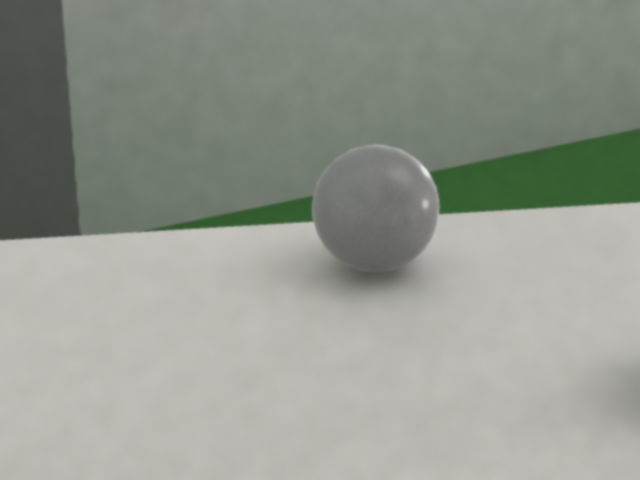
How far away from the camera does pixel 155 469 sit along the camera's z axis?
0.313m

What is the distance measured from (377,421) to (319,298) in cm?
7.7

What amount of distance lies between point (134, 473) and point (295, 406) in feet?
0.169

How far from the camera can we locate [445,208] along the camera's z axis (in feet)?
14.299

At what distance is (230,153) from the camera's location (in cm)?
423.0

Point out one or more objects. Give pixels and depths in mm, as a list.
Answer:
- ball (375, 208): 396 mm

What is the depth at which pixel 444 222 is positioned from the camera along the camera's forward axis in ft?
1.517

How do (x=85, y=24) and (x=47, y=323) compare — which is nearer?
(x=47, y=323)

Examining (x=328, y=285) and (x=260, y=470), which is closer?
(x=260, y=470)

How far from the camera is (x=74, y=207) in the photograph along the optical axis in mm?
3329

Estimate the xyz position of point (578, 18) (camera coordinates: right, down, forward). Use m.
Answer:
(1.001, -0.858, 4.803)

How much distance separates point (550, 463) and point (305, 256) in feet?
0.469

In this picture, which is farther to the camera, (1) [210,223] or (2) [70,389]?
(1) [210,223]

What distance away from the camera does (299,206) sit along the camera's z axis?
4.370 m

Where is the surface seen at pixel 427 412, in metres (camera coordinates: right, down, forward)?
(0.029, 0.047, 0.339)

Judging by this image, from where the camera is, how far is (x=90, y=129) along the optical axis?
3.939 metres

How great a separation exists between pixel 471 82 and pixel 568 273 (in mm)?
4297

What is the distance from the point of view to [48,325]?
38.5 cm
